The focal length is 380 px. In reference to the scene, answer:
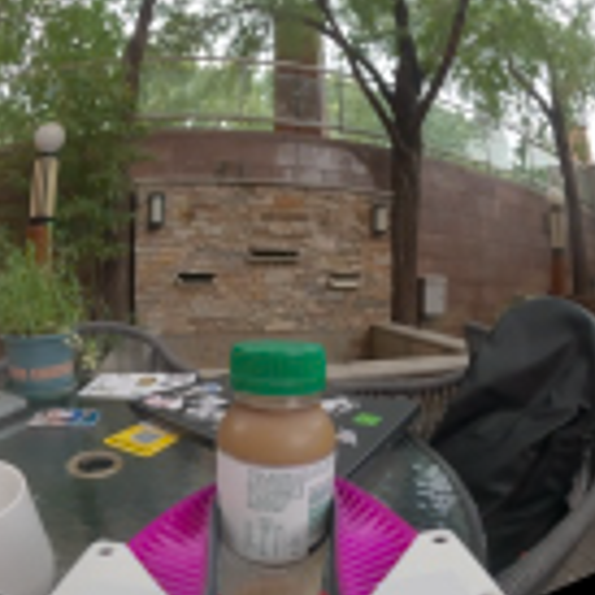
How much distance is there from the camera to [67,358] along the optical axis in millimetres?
606

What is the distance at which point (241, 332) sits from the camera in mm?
3649

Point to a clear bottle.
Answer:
(275, 501)

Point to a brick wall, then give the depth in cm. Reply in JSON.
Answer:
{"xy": [254, 249], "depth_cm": 364.0}

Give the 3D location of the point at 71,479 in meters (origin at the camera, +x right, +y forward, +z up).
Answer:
(-0.234, 0.311, -0.187)

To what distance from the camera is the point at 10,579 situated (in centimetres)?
11.9

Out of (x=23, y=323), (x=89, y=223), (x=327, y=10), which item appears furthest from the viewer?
(x=327, y=10)

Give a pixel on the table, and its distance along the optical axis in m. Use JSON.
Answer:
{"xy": [45, 440], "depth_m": 0.392}

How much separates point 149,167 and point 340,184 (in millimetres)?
1973

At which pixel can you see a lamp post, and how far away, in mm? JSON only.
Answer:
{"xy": [45, 188], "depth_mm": 2196}

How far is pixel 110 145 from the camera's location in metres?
2.586

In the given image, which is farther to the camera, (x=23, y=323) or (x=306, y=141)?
(x=306, y=141)

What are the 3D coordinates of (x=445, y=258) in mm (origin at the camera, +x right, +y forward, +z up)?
(1804, 4391, 502)

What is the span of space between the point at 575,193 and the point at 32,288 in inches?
255.68

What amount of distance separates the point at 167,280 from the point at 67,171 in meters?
1.401

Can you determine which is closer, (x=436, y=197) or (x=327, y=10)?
(x=327, y=10)

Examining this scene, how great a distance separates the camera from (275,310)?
147.17 inches

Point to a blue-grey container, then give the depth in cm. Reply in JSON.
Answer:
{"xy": [41, 362], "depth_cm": 55.4}

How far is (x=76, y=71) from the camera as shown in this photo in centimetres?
233.2

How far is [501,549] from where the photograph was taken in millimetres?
362

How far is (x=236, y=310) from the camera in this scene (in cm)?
362.8

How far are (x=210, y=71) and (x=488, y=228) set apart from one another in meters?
3.925
